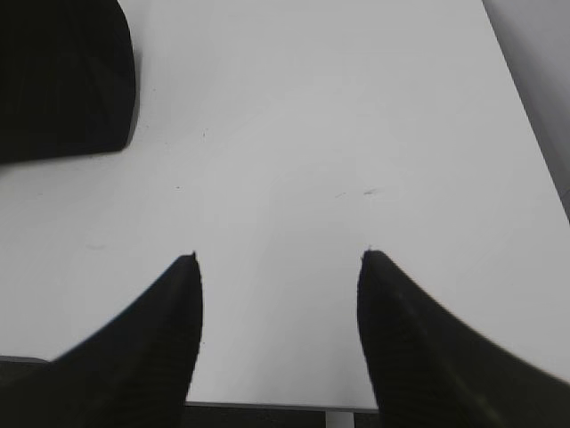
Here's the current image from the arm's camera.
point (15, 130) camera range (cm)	37.3
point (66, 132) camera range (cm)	38.6
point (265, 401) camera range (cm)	30.4
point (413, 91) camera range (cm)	47.4
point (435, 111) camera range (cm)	45.9
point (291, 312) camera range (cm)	33.9
